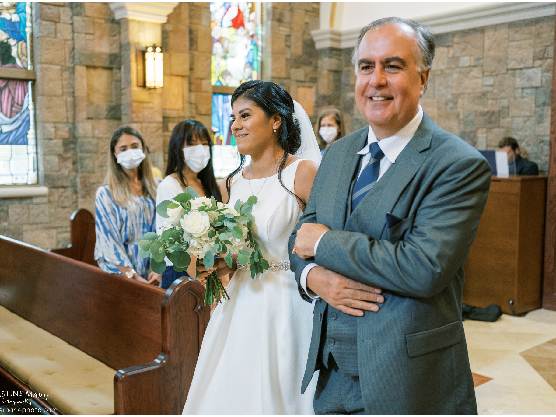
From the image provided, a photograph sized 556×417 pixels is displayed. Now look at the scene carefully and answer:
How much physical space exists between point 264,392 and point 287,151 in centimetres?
89

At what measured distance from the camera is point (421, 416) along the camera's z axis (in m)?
1.25

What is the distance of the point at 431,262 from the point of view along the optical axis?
115cm

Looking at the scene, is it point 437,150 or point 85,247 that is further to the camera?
point 85,247

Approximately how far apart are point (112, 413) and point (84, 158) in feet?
13.0

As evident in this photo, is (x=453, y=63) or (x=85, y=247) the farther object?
(x=453, y=63)

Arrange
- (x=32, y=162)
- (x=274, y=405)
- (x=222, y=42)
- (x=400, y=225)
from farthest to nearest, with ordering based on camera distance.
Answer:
1. (x=222, y=42)
2. (x=32, y=162)
3. (x=274, y=405)
4. (x=400, y=225)

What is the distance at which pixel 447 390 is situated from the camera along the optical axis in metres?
1.27

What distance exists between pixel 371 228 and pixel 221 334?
0.83m

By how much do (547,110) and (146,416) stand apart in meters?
5.23

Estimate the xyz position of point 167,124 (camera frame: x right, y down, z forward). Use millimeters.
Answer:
(-1294, -983, 5971)

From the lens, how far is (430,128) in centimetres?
132

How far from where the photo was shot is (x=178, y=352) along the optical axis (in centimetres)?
212

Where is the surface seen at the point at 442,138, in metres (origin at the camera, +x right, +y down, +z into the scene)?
(0.41, -0.17, 1.28)

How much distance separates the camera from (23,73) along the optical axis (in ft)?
17.3

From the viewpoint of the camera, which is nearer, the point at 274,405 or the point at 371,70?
the point at 371,70

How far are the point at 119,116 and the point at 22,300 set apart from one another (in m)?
2.87

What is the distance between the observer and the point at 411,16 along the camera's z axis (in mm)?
6767

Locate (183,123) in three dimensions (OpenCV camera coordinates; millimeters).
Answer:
(-584, -525, 3146)

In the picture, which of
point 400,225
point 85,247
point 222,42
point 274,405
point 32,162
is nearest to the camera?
point 400,225

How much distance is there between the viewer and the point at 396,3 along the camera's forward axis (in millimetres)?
6950

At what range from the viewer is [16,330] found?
3158 mm

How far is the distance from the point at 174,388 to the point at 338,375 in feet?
3.14
